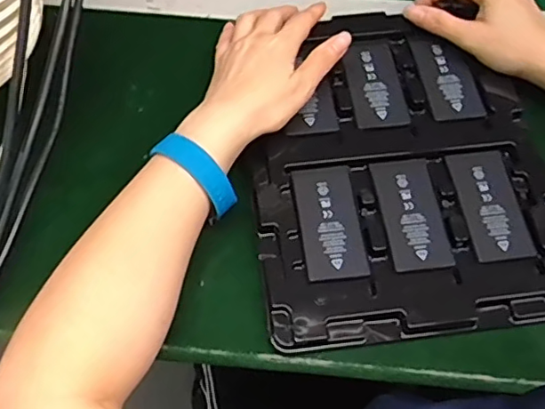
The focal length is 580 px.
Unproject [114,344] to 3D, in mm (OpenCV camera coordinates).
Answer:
(-94, 83, 339)

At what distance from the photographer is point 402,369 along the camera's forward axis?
38.0 centimetres

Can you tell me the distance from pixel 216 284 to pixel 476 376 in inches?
7.22

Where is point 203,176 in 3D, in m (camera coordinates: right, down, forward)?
(-0.046, -0.018, 0.379)

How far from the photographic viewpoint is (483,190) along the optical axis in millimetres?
429

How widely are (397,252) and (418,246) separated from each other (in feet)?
0.05

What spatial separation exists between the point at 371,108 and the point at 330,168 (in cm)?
6.5

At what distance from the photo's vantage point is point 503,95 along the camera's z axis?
46.8 cm

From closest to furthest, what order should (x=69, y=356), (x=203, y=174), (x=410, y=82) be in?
(x=69, y=356), (x=203, y=174), (x=410, y=82)

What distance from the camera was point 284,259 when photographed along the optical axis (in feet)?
1.31

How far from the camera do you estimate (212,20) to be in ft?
1.68

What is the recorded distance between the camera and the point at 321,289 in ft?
1.28

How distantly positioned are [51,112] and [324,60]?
20.3 cm

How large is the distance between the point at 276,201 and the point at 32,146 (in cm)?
17.4

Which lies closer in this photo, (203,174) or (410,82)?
(203,174)

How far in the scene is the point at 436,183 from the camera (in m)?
0.43

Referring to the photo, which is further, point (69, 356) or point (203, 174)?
point (203, 174)

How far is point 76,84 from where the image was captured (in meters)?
0.48

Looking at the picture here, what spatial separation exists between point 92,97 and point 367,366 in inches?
11.84

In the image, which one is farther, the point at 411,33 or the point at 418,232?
the point at 411,33

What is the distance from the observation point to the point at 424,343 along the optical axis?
38.5cm

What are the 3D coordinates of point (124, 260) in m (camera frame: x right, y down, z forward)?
(-0.091, 0.034, 0.355)

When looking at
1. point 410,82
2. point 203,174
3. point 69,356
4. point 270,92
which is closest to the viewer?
point 69,356
